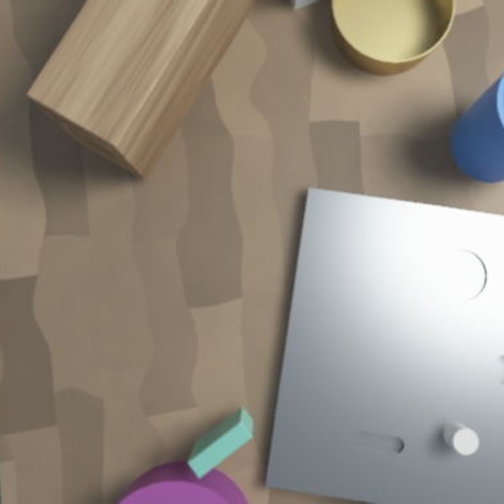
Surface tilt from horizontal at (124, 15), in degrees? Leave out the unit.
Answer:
0
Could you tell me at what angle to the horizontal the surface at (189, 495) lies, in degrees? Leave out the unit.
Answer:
0
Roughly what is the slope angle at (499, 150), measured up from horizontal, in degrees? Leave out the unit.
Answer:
89
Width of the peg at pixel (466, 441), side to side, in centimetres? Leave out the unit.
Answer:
1.7
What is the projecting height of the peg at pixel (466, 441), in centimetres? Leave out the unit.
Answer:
2.0
